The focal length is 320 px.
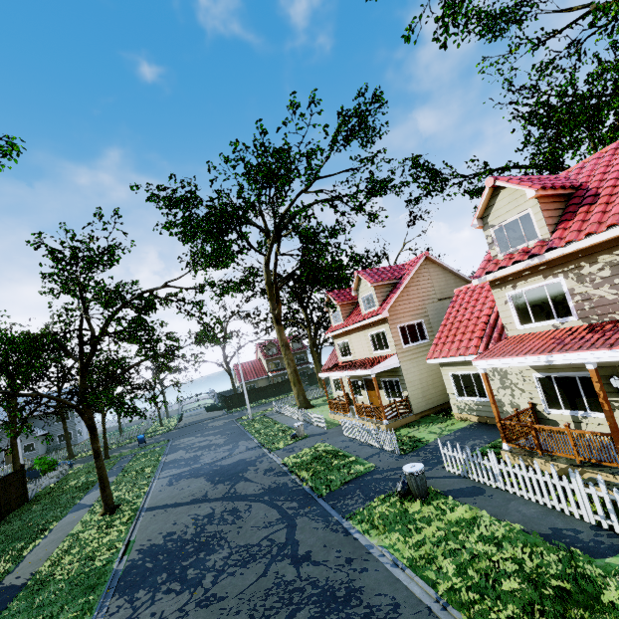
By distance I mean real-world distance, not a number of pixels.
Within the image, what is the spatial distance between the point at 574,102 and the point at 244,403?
49.2m

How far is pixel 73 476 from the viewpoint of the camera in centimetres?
2659

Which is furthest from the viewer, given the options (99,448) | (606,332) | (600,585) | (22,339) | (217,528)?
(99,448)

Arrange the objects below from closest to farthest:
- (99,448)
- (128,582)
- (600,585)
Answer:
(600,585) → (128,582) → (99,448)

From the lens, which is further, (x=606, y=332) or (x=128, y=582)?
(x=128, y=582)

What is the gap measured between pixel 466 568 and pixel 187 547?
28.7 ft

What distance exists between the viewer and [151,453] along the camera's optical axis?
29262 mm

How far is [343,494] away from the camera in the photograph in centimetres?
1163

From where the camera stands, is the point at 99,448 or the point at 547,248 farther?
the point at 99,448

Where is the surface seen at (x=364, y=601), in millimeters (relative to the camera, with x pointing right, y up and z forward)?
(1159, -6128, 6619)

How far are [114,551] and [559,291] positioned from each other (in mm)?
17763

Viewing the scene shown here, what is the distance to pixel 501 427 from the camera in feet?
35.1

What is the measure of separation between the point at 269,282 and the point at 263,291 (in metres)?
13.4

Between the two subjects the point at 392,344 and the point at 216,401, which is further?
the point at 216,401

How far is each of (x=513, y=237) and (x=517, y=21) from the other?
20.7 metres

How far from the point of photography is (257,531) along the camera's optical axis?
1054cm

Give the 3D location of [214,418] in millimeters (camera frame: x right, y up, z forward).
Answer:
(-13044, -15026, 43725)

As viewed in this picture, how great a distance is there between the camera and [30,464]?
3686 cm

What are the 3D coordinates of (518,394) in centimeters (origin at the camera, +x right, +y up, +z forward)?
(851, -347, 1286)

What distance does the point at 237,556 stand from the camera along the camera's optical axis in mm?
9389

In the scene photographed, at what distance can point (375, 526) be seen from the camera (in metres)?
8.94

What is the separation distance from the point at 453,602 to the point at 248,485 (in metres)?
11.1

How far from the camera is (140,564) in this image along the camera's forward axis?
33.9ft
